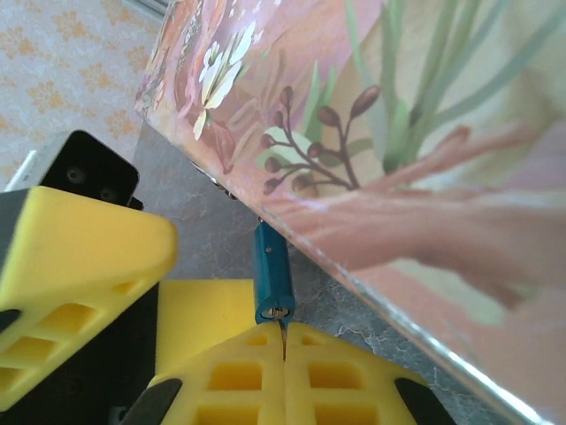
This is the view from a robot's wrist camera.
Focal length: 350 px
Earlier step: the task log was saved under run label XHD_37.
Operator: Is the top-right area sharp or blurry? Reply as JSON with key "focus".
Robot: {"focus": "blurry"}
Operator: What distance is point <194, 198> from the camera at?
Robot: 33 cm
Operator: Is point <212, 251> or is the point at <284, 333> the farther one from the camera?
Robot: point <212, 251>
Operator: Depth of point <4, 276> from the viewer?
Robot: 7 cm
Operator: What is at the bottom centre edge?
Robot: yellow gripper fingers
Operator: how about point <78, 66>, is it farther than 30 cm from the camera
Write 1 for yes and 0 for no.
Robot: 1
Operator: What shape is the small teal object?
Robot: It is a narrow, elongated cylinder-like shape.
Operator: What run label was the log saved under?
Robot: XHD_37
